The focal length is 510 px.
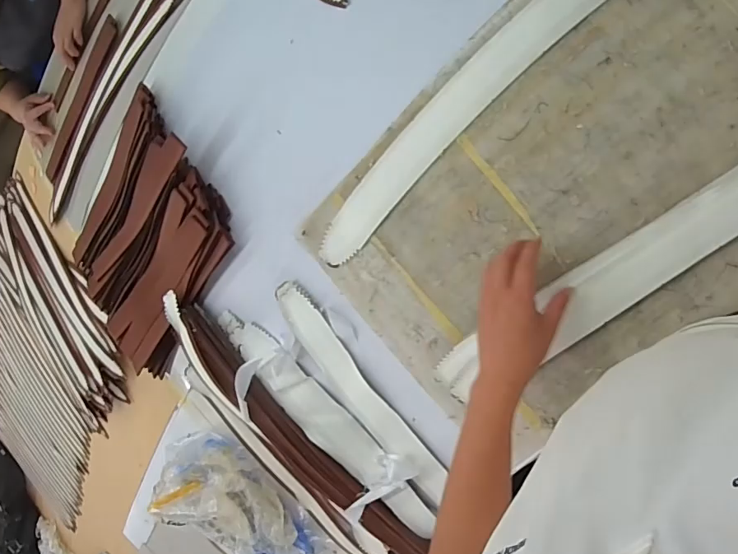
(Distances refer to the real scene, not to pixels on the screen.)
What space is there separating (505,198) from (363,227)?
18.2 centimetres

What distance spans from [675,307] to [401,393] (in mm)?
372

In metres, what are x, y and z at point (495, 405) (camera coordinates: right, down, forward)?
(0.118, 0.122, 0.462)

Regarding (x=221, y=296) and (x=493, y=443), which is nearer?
(x=493, y=443)

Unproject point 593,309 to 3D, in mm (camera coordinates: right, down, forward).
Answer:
(251, 34, 528)

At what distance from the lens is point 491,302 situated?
0.500 metres

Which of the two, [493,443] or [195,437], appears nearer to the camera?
[493,443]

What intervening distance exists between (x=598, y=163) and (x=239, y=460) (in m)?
0.704

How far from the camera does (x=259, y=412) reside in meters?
0.737

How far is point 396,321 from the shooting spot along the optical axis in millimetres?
652

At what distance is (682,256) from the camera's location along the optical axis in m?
0.466

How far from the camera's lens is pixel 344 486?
71.7 cm

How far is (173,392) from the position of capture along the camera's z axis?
884mm

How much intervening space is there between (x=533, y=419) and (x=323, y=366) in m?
0.295

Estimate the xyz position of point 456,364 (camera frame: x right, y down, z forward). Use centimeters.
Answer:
(10.7, 10.8, 61.4)

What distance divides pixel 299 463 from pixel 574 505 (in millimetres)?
561

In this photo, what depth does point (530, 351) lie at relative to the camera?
1.547 feet

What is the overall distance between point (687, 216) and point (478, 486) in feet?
1.156

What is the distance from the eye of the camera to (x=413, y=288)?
0.631 m

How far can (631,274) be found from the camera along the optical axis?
1.619ft
